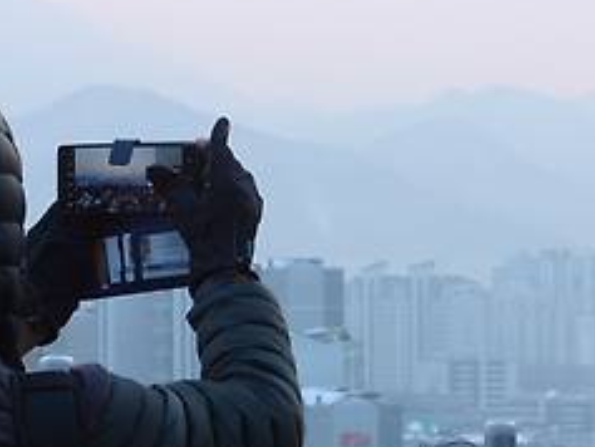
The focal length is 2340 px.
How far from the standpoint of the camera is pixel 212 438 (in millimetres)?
2858

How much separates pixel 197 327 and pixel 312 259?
20.5m

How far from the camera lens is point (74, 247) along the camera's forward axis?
124 inches

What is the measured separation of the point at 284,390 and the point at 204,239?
9.5 inches

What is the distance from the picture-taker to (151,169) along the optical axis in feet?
10.3

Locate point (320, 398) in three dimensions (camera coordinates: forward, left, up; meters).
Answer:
(8.40, -0.08, -0.63)

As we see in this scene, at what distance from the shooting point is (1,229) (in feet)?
9.45

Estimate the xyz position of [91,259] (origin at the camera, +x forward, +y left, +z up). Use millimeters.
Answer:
(3150, 275, -49)

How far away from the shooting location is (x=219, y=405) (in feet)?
9.48

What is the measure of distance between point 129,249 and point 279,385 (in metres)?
0.31

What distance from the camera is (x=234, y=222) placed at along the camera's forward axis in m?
3.07

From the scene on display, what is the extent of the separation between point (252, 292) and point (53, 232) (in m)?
0.30

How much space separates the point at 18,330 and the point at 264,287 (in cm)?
33

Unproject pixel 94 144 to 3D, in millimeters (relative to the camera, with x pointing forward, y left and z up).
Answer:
(3111, 268, 104)

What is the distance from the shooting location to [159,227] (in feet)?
10.2

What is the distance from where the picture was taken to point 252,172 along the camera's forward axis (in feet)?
10.4

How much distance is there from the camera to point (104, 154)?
10.3 ft
